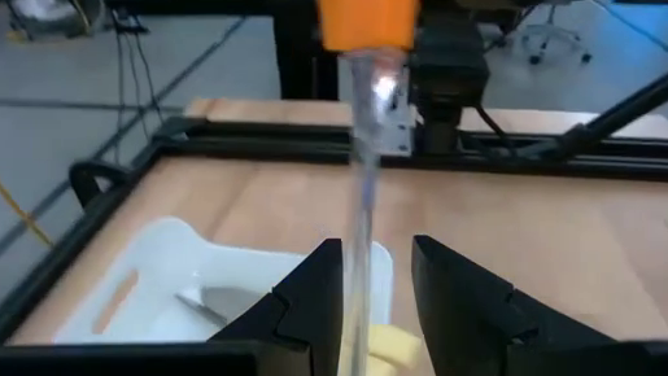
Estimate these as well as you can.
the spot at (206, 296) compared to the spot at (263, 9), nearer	The spot at (206, 296)
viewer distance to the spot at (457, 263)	3.4 inches
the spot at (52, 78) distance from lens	115.7 inches
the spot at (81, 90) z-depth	109.0 inches
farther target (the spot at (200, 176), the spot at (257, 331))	The spot at (200, 176)
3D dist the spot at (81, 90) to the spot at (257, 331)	128.2 inches
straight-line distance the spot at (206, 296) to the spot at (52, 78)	130.4 inches
